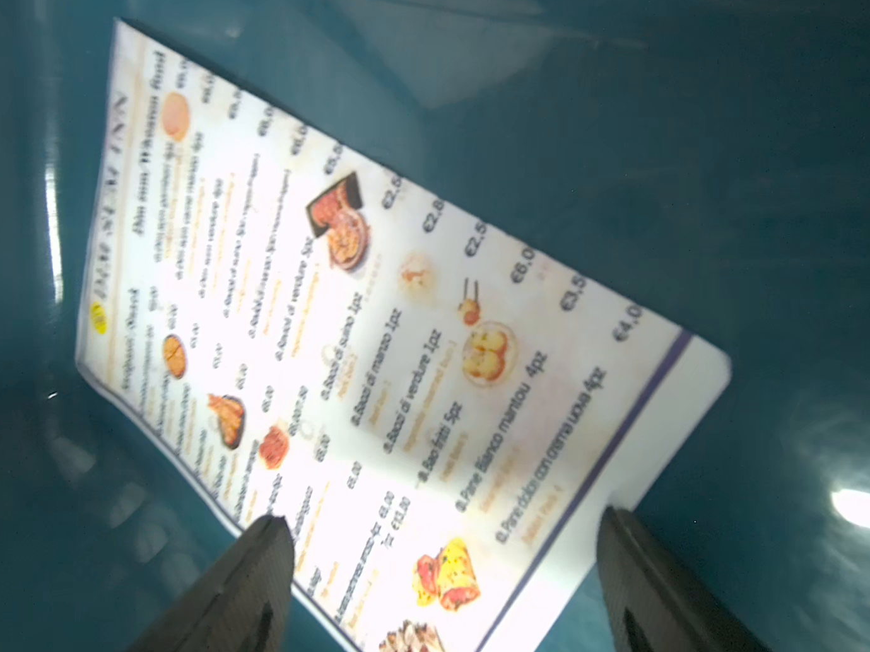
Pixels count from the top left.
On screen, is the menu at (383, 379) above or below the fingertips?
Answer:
above
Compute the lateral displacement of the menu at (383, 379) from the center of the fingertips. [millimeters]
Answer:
left by 17 millimeters
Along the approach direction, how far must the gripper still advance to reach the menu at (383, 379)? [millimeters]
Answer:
29 millimeters
